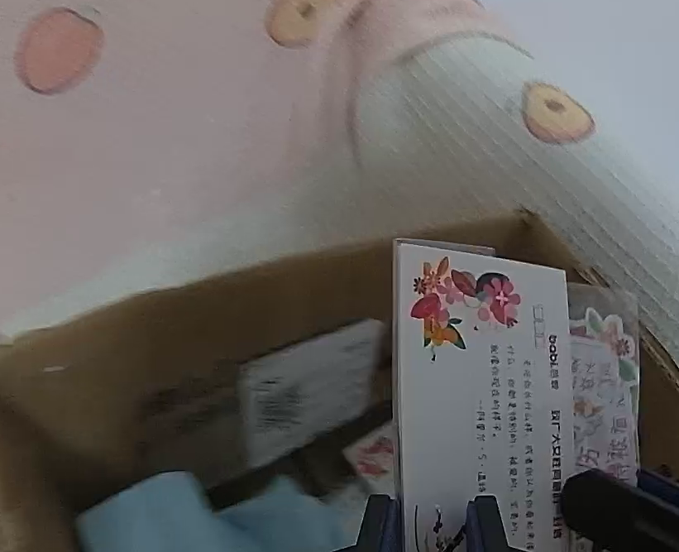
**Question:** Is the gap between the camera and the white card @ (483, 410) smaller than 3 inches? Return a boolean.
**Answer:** false

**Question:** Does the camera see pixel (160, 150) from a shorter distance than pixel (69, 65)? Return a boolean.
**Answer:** false

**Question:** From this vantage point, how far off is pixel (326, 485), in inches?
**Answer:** The camera is 11.2 inches from pixel (326, 485).

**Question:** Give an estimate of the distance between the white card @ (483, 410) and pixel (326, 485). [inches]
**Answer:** I'd say 7.2 inches.

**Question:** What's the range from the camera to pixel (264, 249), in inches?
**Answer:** About 17.3 inches from the camera.

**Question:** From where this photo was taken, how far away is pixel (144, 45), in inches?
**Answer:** Approximately 13.3 inches.

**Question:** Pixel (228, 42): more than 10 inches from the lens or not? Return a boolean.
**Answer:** true

